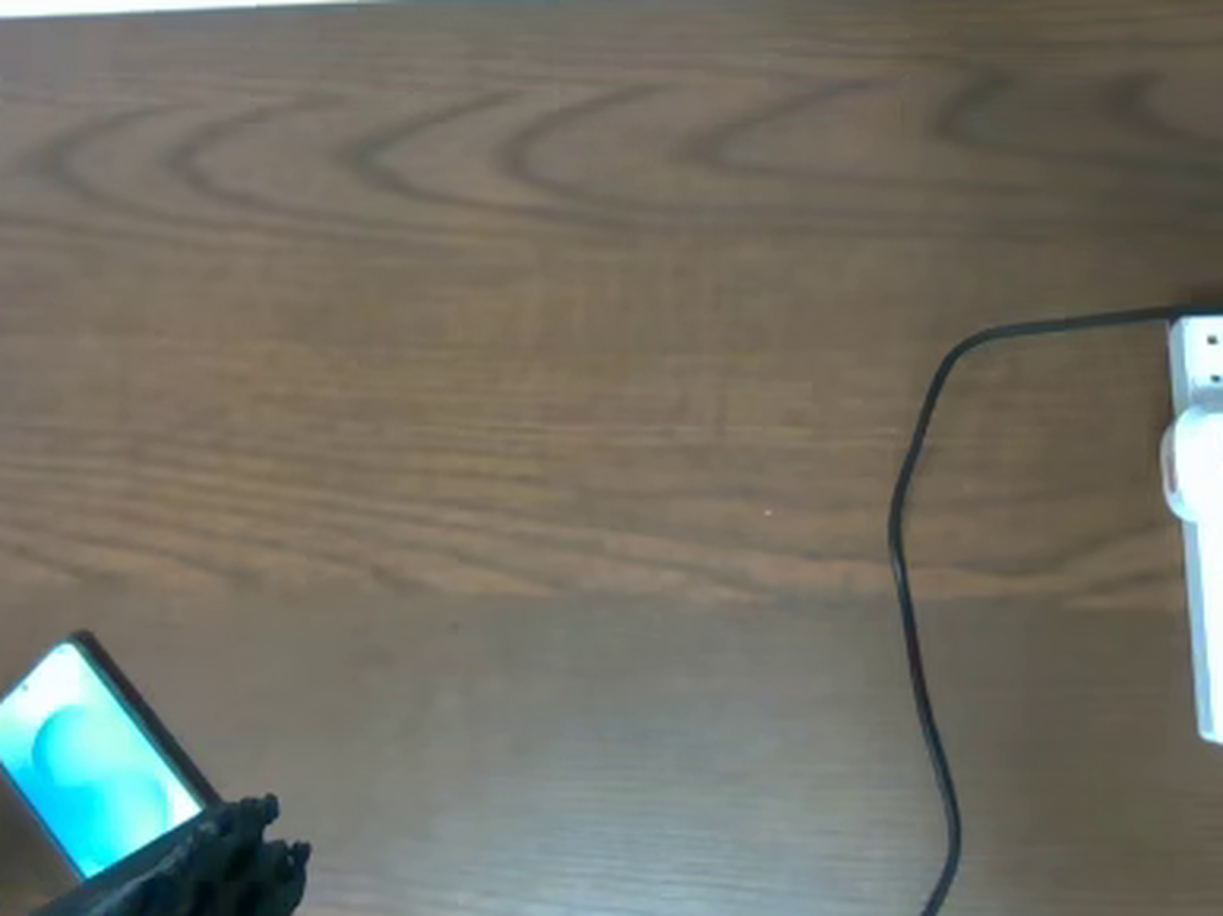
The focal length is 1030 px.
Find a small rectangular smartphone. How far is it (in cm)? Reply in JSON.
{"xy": [83, 747], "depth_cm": 52.1}
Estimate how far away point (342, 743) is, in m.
0.514
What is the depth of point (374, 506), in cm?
53.9
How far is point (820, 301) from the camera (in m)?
0.537
